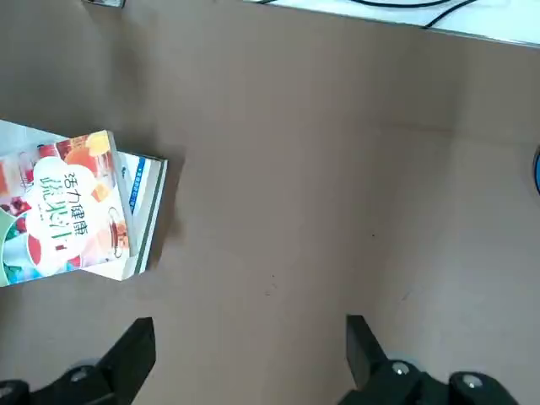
Question: How far are the fingers' ends from the book located at [143, 173]?
a: 59 cm b: 19 cm c: 11 cm d: 34 cm
Answer: d

